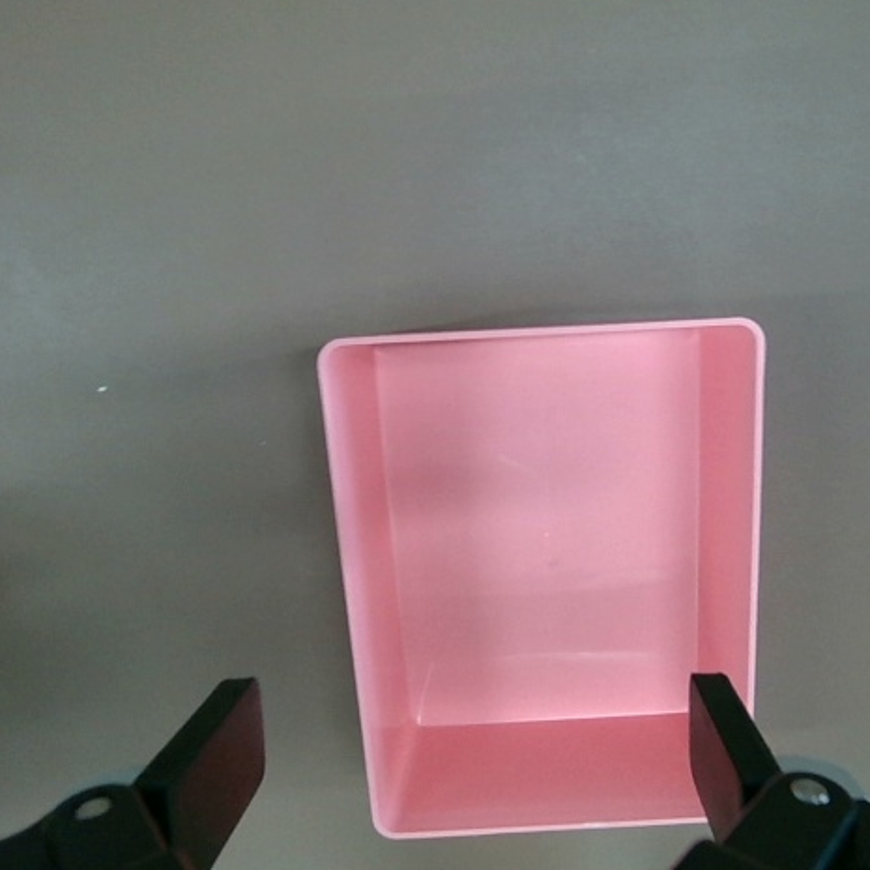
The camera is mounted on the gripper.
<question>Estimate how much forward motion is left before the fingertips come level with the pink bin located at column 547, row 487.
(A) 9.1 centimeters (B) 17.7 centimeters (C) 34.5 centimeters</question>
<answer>(C)</answer>
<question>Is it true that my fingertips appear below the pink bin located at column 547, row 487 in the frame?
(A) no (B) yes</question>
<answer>(B)</answer>
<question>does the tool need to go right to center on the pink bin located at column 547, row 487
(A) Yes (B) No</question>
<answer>(A)</answer>
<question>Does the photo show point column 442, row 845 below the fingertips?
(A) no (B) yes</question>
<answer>(B)</answer>
